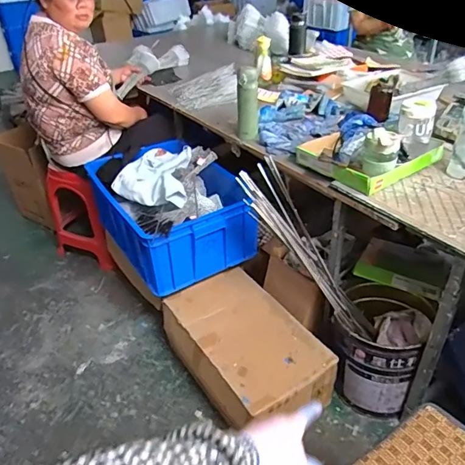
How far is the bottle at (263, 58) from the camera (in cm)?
166.3
